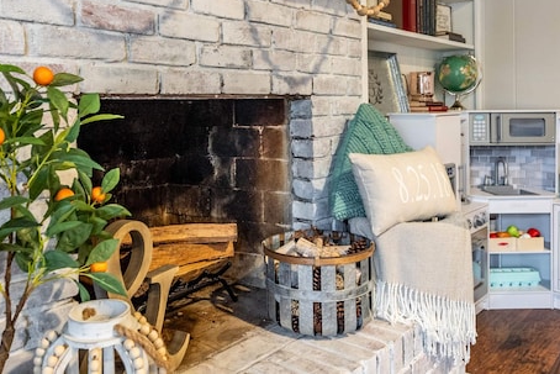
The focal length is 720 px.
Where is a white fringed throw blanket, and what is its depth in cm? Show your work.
Pixel: (427, 282)
Edges: (401, 222), (464, 363)
Apparent span = √((464 - 401)² + (363 - 222)²) = 154 px
Actual span ≈ 59.3 cm
Depth = focal length · actual span / apparent span = 720 · 59.3 / 154 = 277.2 cm
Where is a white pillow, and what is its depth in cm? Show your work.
Pixel: (402, 187)
Edges: (357, 183), (454, 194)
Apparent span = √((454 - 357)² + (194 - 183)²) = 98 px
Actual span ≈ 39.6 cm
Depth = focal length · actual span / apparent span = 720 · 39.6 / 98 = 290.9 cm
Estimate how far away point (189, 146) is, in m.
3.335
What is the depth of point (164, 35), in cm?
237.5
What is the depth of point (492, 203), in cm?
423.9
